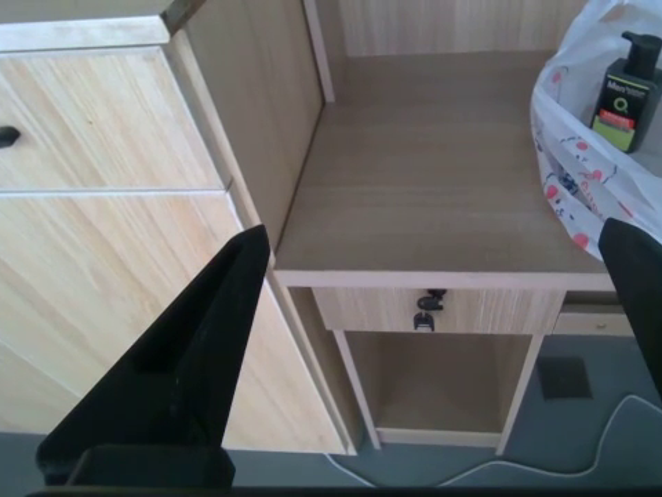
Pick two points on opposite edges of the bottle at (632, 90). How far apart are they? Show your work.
Real size ~ 6.0 cm
Edges: (604, 78), (658, 101)
Apparent size = sqrt((658 - 604)**2 + (101 - 78)**2) = 59 px
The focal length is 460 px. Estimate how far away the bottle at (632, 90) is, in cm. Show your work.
Distance = focal length * real size / apparent size = 460 * 6.0 / 59 = 46.8 cm
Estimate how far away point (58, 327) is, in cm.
58.6
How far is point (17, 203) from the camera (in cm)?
41.7
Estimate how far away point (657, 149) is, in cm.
52.1
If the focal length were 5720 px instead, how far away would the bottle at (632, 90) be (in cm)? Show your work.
Distance = focal length * real size / apparent size = 5720 * 6.0 / 59 = 581.7 cm
